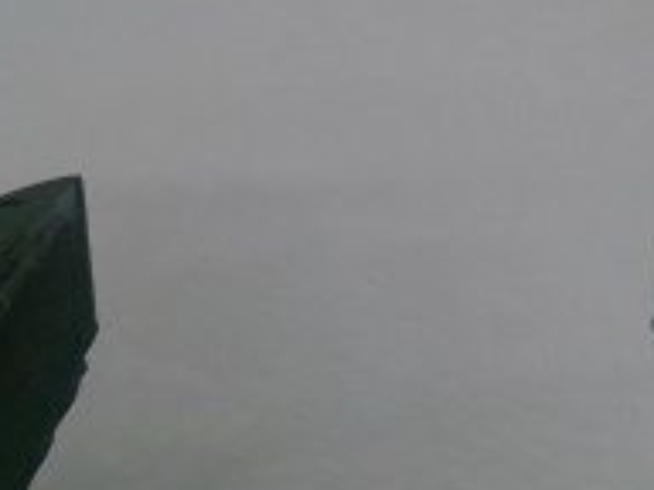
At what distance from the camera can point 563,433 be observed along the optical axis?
14.9 cm

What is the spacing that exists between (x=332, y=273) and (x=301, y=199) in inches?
0.86

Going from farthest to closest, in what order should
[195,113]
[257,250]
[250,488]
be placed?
[195,113] > [257,250] > [250,488]

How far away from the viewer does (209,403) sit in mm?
139

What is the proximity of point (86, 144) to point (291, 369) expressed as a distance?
7.4 cm

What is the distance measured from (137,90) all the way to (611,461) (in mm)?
138

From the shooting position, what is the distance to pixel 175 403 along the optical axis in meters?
0.138

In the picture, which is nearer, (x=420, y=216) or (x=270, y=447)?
(x=270, y=447)

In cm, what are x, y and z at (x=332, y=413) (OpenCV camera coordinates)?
(0.1, 3.2, 14.2)

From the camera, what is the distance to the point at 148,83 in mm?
189

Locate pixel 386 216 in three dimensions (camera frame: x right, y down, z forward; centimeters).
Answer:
(1.4, -0.7, 17.6)

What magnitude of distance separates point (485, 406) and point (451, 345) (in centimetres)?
1.4

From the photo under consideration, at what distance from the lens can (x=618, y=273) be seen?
17.8 centimetres

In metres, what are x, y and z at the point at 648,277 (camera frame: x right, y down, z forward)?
(0.077, 0.008, 0.180)

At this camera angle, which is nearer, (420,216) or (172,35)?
(420,216)

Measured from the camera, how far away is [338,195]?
0.177 meters

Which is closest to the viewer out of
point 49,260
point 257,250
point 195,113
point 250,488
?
point 49,260

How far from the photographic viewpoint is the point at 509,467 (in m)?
0.143

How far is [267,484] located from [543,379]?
0.062m

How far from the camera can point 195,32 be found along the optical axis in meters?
0.205

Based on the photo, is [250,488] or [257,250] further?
[257,250]

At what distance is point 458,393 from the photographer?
0.150m
